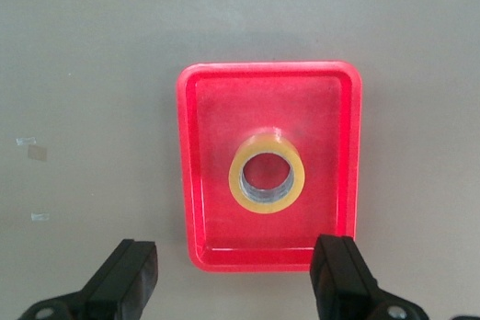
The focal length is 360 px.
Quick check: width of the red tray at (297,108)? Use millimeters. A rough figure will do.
262 mm

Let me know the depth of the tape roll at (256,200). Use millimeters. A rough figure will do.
532 mm

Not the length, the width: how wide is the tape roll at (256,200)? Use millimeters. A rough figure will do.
108 mm

